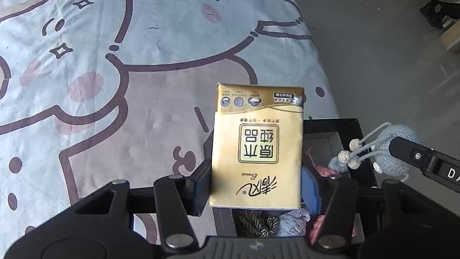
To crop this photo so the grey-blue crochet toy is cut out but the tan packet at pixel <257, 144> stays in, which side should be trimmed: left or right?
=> right
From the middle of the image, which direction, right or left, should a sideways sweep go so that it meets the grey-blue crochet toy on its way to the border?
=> right
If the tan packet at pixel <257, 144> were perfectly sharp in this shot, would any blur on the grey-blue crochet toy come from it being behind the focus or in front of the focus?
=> behind the focus
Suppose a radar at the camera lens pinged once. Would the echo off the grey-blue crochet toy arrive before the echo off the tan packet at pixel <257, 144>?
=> no
